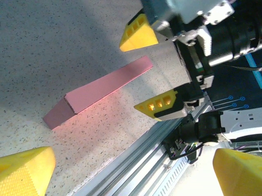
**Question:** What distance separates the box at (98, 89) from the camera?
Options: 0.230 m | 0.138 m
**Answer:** 0.230 m

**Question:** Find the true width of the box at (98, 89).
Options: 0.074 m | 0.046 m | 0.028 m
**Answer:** 0.028 m

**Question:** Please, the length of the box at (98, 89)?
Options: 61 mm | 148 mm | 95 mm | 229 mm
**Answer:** 229 mm

